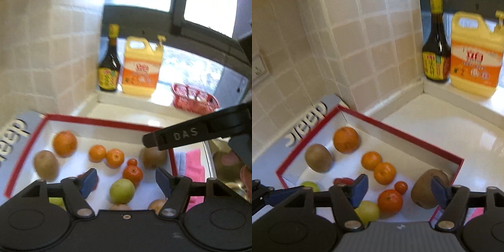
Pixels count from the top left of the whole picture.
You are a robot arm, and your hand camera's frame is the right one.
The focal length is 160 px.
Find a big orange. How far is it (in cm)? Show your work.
Location: (346, 139)
Edge pixels: (338, 128), (353, 151)
Apparent span = sqrt((353 - 338)^2 + (151 - 128)^2) = 27 px
True span ≈ 5.7 cm
Distance from the camera = focal length * true span / apparent span = 160 * 5.7 / 27 = 33.8 cm
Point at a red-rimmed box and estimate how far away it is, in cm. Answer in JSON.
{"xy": [365, 118], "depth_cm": 32.4}
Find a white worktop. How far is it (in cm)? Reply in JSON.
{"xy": [474, 138], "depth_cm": 37.0}
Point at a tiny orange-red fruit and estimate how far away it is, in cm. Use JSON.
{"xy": [401, 187], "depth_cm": 26.6}
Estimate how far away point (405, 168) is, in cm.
30.8
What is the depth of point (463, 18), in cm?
29.4
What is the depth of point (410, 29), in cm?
35.7
